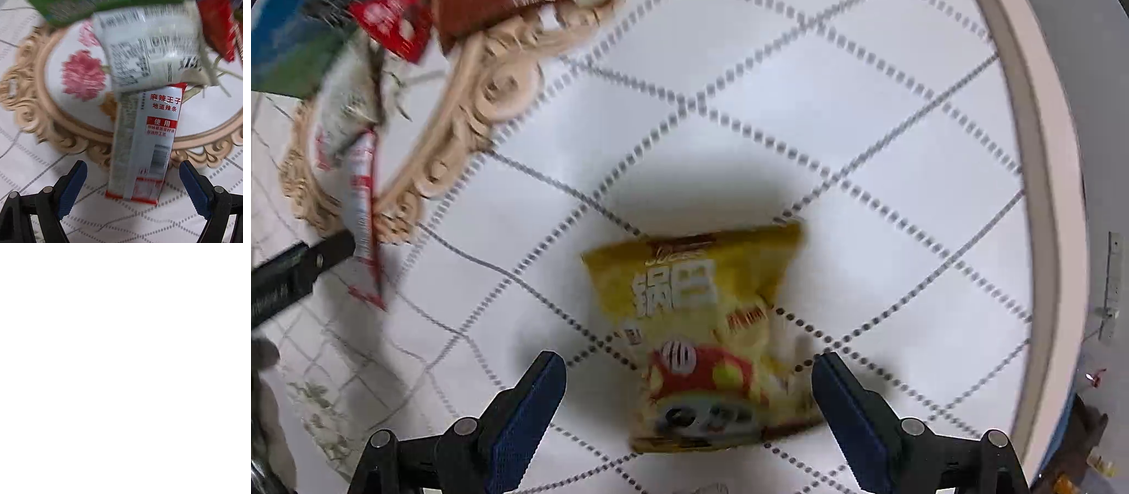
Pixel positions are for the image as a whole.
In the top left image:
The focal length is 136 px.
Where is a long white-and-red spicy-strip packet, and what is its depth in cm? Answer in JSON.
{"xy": [144, 146], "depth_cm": 12.2}
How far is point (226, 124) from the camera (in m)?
0.114
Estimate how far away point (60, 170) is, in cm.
13.8
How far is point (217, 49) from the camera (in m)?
0.103
